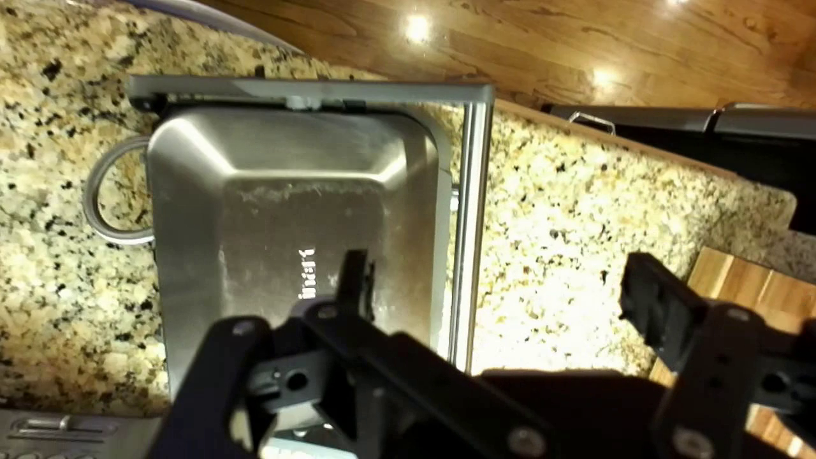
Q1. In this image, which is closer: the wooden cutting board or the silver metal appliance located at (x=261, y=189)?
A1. the silver metal appliance

